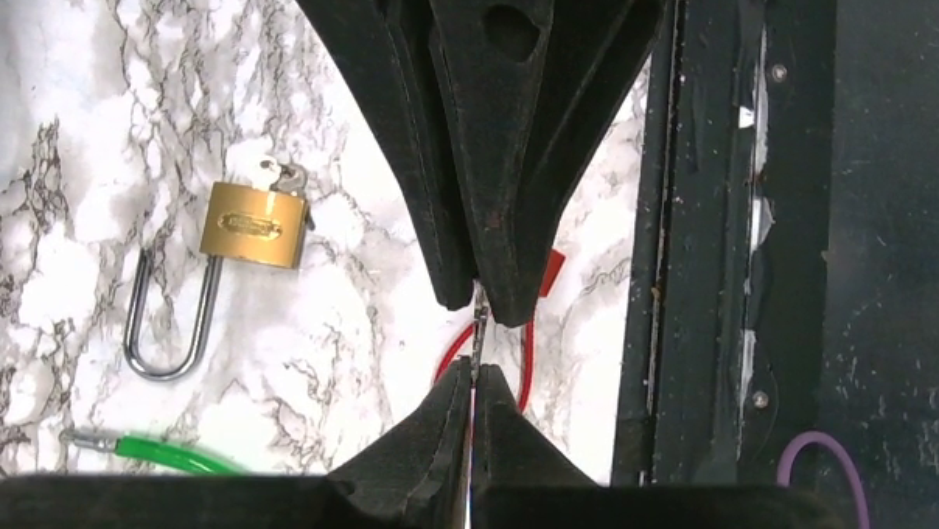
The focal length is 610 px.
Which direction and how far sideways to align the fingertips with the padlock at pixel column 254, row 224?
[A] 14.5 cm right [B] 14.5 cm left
B
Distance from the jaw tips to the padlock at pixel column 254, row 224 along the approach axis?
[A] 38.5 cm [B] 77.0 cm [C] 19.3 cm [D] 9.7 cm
C
